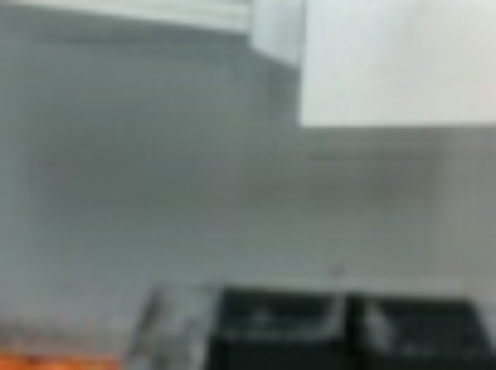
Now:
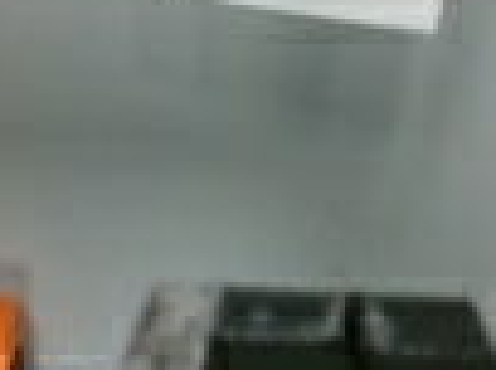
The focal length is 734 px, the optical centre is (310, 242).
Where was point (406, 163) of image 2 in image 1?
[486, 242]
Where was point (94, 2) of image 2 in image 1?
[217, 117]
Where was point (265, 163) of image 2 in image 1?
[358, 244]
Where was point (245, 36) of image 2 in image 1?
[341, 138]
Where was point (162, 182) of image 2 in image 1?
[269, 262]
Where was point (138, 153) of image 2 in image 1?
[249, 238]
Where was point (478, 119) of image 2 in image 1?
out of view
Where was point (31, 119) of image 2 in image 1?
[163, 212]
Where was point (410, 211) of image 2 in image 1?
[492, 286]
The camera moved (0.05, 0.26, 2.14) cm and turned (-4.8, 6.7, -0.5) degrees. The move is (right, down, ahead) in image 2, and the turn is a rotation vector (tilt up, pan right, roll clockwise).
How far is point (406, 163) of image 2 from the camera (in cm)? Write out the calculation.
Match in image 1: (486, 242)
Lens distortion: small
Without the rotation = (486, 242) rotated by (4.8, -6.7, 0.5) degrees = (398, 182)
Parallax in y = 182 - 163 = 19 px
Pixels from centre = 182 - 242 = -60 px
Depth = (focal length × move down - pixels from centre × move ahead) / parallax = (734 × 0.26 - (-60) × 2.14) / 19 = (190.84 - (-128.4)) / 19 = 319.24 / 19 = 16.8 cm
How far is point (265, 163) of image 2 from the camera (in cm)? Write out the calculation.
Match in image 1: (358, 244)
Lens distortion: small
Without the rotation = (358, 244) rotated by (4.8, -6.7, 0.5) degrees = (272, 182)
Parallax in y = 182 - 163 = 19 px
Pixels from centre = 182 - 242 = -60 px
Depth = (focal length × move down - pixels from centre × move ahead) / parallax = (734 × 0.26 - (-60) × 2.14) / 19 = (190.84 - (-128.4)) / 19 = 319.24 / 19 = 16.8 cm
